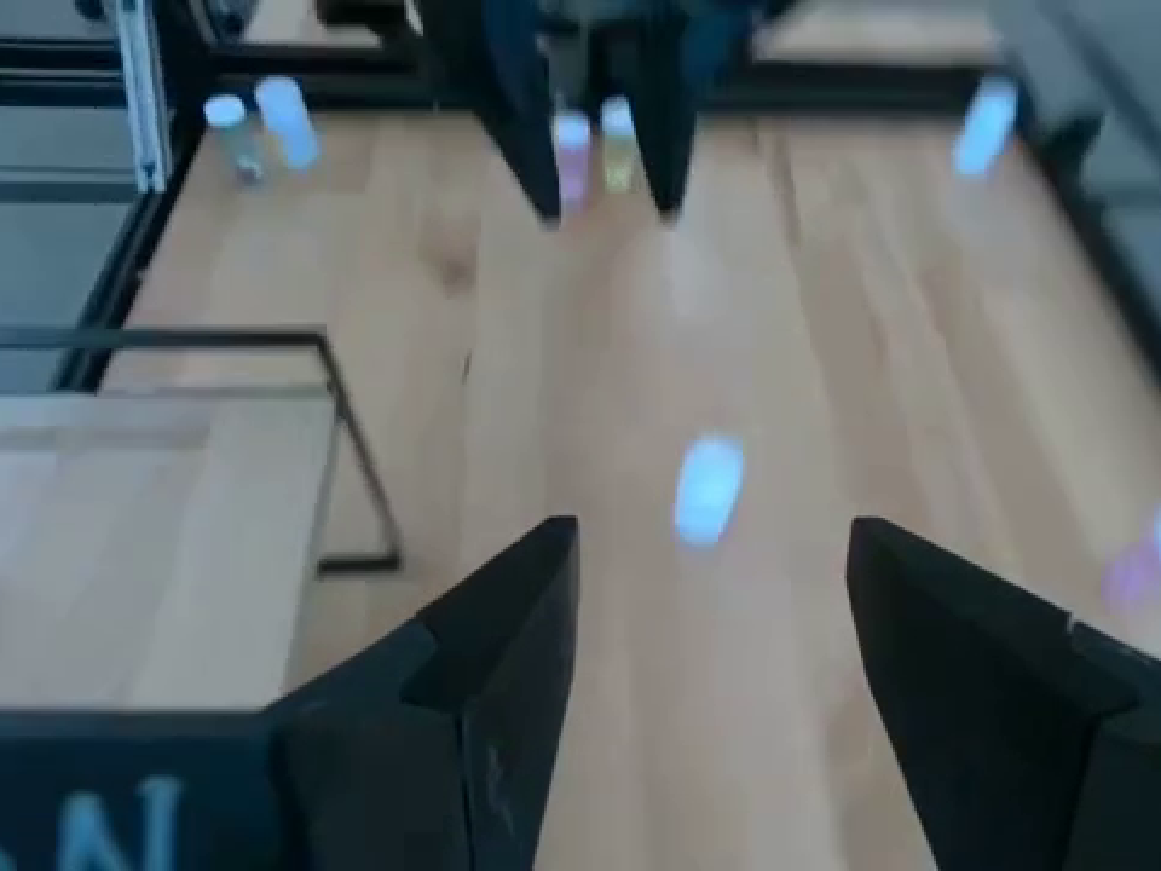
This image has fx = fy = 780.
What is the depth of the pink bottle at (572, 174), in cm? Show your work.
Physical span ≈ 7.8 cm
Edges: (572, 112), (572, 211)
Apparent span = 211 − 112 = 99 px
Depth = focal length × physical span ÷ apparent span = 780 × 7.8 ÷ 99 = 61.5 cm
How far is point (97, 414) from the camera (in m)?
0.312
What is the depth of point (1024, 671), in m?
0.066
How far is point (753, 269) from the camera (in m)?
0.592
